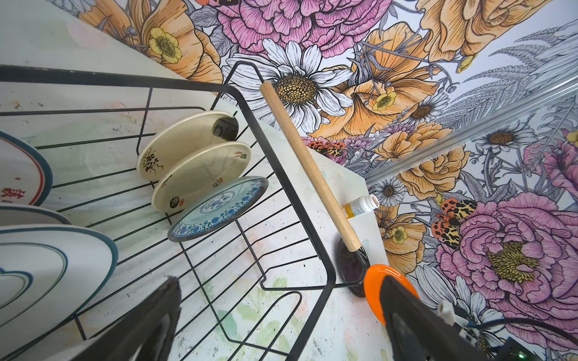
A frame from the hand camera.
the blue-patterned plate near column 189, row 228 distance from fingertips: 23.8 centimeters
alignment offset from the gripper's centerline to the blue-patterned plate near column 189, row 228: left: 12.9 centimeters, down: 10.9 centimeters
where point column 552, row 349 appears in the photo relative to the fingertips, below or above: below
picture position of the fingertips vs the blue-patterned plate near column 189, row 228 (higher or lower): lower
